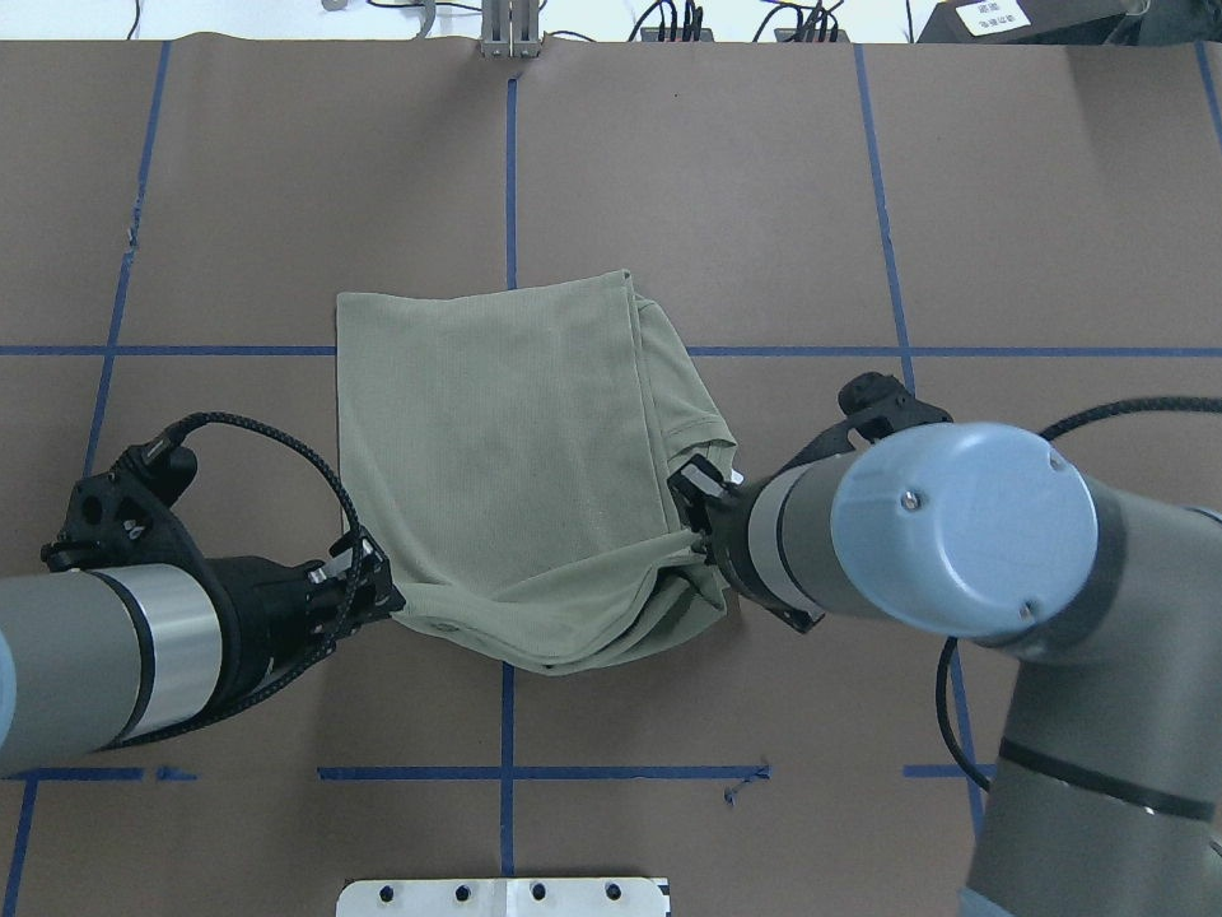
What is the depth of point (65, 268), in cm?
93.0
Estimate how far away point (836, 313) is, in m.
0.919
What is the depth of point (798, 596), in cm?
41.9
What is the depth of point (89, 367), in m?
0.890
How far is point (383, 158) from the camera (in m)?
0.981
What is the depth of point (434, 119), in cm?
99.9
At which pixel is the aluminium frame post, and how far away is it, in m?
(509, 28), 0.992 m
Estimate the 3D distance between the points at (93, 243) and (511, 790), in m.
0.698
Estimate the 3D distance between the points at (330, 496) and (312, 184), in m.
0.361
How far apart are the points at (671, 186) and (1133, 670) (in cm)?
74.9
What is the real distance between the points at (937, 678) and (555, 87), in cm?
74.2
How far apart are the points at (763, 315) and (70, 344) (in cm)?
70.4
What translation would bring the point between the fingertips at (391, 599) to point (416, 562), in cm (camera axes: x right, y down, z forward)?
-1.2, 0.1, 21.9
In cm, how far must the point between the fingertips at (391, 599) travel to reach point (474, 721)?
23.4
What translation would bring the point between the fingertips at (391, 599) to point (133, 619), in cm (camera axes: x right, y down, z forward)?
-6.8, -2.7, -22.5
